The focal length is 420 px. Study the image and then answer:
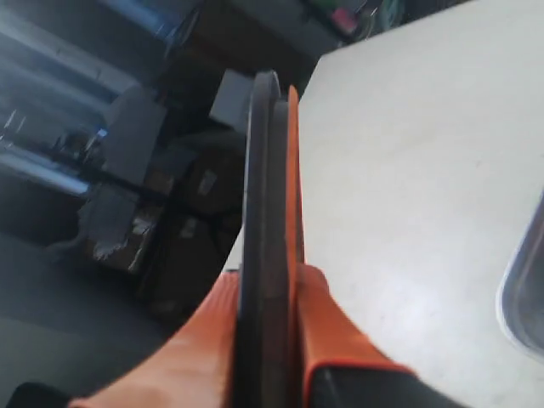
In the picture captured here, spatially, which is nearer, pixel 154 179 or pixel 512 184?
pixel 512 184

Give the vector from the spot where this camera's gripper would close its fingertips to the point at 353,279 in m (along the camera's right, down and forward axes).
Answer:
(0.109, 0.091, 0.432)

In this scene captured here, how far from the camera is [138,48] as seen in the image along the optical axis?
249.1 centimetres

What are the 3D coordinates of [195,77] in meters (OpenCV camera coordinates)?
(-0.356, -0.518, 2.004)

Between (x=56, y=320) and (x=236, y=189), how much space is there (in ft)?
3.103

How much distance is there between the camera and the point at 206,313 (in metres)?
0.089

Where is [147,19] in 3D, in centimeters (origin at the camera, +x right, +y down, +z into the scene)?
(-66.7, -90.1, 228.8)

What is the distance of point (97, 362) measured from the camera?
1.461 meters

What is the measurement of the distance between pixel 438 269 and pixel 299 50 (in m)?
1.743

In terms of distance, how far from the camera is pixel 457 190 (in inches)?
18.70

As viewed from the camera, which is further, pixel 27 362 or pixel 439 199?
pixel 27 362

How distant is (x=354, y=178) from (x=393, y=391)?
60.1 cm

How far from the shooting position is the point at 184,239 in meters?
1.898

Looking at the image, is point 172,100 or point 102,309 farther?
point 172,100

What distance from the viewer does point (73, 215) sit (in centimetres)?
250.3

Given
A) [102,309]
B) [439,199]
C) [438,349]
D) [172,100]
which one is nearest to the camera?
[438,349]

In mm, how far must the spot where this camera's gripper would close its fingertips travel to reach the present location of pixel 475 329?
340

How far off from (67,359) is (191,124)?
1.099m

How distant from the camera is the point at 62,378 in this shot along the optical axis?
4.603ft

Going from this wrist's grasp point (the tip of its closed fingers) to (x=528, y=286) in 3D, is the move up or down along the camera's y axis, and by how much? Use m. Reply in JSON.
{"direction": "down", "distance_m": 0.045}

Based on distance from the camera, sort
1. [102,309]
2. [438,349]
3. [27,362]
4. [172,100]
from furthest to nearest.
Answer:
1. [172,100]
2. [102,309]
3. [27,362]
4. [438,349]

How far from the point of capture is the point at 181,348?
2.99 inches

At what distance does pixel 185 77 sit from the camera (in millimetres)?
2037

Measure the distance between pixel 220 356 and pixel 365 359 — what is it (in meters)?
0.025

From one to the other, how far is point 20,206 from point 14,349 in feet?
4.186

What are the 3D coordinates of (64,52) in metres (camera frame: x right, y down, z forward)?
(-1.331, -0.864, 2.728)

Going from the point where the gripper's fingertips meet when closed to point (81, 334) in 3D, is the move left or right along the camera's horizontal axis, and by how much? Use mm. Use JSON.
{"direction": "left", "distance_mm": 661}
